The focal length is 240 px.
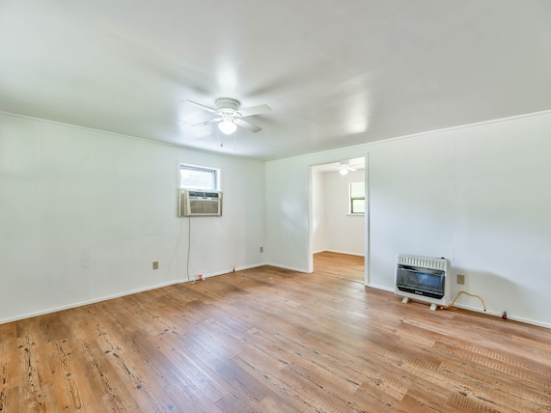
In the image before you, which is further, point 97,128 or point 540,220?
point 97,128

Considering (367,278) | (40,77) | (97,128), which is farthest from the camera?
(367,278)

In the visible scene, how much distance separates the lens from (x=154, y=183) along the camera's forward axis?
3.97 metres

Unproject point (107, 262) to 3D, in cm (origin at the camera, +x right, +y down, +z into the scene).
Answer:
(-243, 82, 346)

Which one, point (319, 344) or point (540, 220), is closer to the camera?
point (319, 344)

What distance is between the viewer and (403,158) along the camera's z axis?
3764mm

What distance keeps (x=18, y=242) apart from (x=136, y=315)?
163 cm

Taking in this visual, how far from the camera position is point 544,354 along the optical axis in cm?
224

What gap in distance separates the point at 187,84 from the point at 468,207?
11.9ft

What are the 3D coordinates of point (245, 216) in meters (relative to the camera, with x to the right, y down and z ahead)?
(-0.66, 0.22, 5.31)

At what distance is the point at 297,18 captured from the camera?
1.39 metres

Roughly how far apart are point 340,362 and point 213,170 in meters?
3.88

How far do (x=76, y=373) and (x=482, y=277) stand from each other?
4377 millimetres

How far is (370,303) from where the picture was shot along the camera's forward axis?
3385mm

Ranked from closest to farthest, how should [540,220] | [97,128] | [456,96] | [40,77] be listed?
[40,77] → [456,96] → [540,220] → [97,128]

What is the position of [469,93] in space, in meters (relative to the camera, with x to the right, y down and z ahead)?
(1.80, -1.06, 2.31)

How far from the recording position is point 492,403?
5.46ft

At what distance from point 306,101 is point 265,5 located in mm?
1216

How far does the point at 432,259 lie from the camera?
328 centimetres

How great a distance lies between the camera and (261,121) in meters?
2.97

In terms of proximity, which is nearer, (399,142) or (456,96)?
(456,96)

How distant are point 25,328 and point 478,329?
494 centimetres

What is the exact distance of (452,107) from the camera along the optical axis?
2643mm
